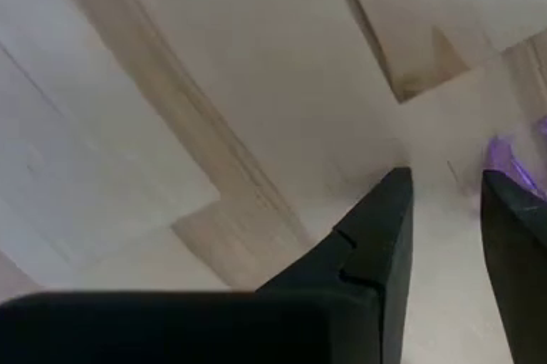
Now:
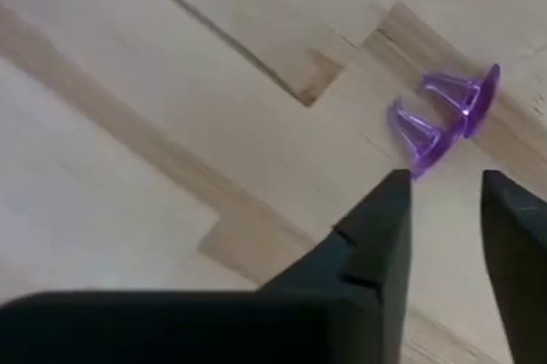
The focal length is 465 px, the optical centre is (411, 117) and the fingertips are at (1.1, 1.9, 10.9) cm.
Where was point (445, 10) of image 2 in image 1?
out of view
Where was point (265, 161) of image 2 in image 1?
[311, 149]
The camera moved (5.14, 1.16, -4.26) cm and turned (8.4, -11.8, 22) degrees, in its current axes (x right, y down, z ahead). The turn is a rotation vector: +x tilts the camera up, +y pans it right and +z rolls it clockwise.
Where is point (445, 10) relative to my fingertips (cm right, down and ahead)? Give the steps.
In image 1: out of view, so can't triangulate
Estimated depth ~ 14.2 cm
Right of the camera = (x - centre x) * depth / focal length = (445 - 411) * 14.2 / 465 = 1.0 cm
Down from the camera = (y - centre y) * depth / focal length = (10 - 117) * 14.2 / 465 = -3.3 cm
From the fingertips = (right, down, depth) - fingertips = (1.0, -3.3, 14.2) - (1.1, 1.9, 10.9) = (-0.1, -5.2, 3.3) cm
Between the fingers? no
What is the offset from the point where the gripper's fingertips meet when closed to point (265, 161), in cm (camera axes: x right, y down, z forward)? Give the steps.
In image 1: (311, 149)
Lens distortion: small
With the camera's turn undone = (311, 149) rotated by (-8.4, 11.8, -22) degrees = (437, 233)
Shift in x = 437 - 265 = 172 px
Pixels from centre = 437 - 411 = 26 px
Depth = (focal length * move right - pixels from centre * move ahead) / shift = (465 * 5.14 - 26 * (-4.26)) / 172 = (2390.1 - (-110.76)) / 172 = 2500.86 / 172 = 14.5 cm
Right of the camera = (x - centre x) * depth / focal length = (265 - 411) * 14.5 / 465 = -4.6 cm
Down from the camera = (y - centre y) * depth / focal length = (161 - 117) * 14.5 / 465 = 1.4 cm
From the fingertips = (right, down, depth) - fingertips = (-4.6, 1.4, 14.5) - (1.1, 1.9, 10.9) = (-5.7, -0.5, 3.6) cm
Between the fingers? no
